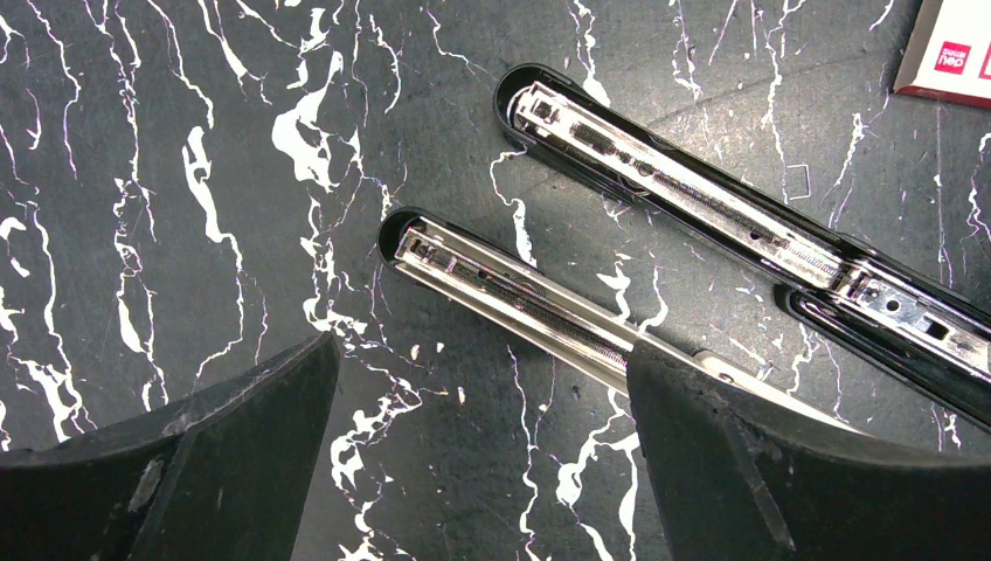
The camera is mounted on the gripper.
Q: Relative to the gripper, how far over to the left or right is the small white box @ (944, 73)? Round it.
A: 16 centimetres to the right
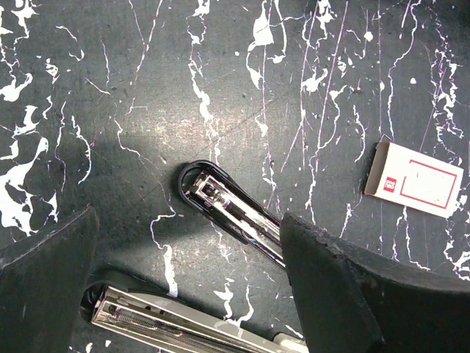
Q: Relative to the gripper, how far over to the left or right is the red label @ (390, 183)? Round it.
A: 14 centimetres to the right
